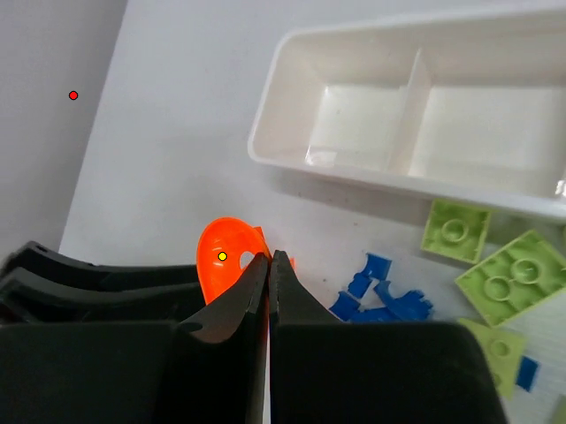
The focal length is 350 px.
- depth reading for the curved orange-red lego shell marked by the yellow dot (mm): 155
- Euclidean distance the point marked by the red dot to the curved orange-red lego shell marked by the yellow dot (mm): 579
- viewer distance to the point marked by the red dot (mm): 579
